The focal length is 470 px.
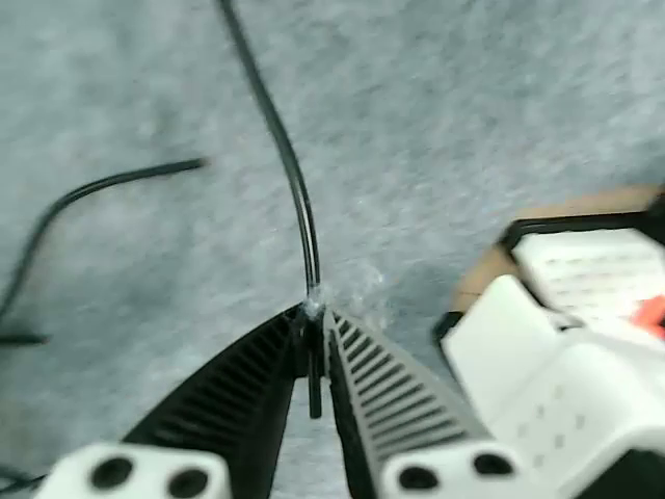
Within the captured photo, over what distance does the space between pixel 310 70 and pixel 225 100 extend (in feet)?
0.10

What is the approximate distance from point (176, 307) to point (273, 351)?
0.10m

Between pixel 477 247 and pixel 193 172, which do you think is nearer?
pixel 193 172

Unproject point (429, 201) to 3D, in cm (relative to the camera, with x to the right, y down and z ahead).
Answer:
(3.9, -1.9, 18.9)

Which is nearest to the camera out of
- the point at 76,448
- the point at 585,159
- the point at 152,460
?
the point at 152,460

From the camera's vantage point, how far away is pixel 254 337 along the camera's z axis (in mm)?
114

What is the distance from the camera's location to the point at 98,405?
222 millimetres

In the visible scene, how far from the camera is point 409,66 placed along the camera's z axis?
0.16 metres

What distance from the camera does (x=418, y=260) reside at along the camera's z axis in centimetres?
20.2

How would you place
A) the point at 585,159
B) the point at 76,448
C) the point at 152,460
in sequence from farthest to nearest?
the point at 76,448 → the point at 585,159 → the point at 152,460

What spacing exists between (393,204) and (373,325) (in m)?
0.06

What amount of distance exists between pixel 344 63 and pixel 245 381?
111mm

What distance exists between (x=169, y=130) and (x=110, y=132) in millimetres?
20

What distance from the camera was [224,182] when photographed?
6.90 inches

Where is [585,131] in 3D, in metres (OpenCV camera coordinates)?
(0.098, -0.046, 0.182)

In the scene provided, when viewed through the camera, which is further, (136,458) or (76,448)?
(76,448)

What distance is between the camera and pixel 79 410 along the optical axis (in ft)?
0.73

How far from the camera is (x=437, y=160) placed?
7.12 inches

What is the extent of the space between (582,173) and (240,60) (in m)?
0.14

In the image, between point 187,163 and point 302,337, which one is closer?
point 302,337

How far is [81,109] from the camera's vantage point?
0.513ft

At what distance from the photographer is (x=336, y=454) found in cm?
25.6

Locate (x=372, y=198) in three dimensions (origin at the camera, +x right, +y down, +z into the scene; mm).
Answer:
(16, -20, 186)
